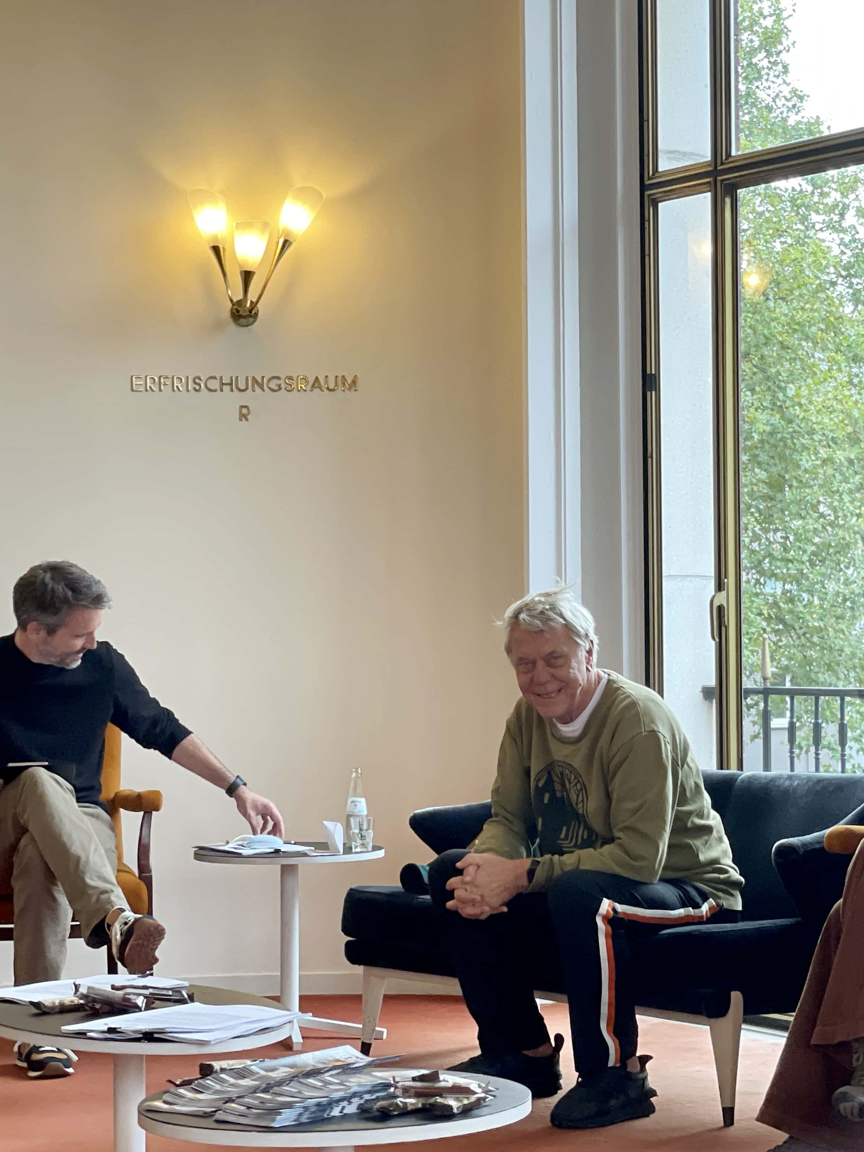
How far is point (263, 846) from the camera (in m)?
4.547
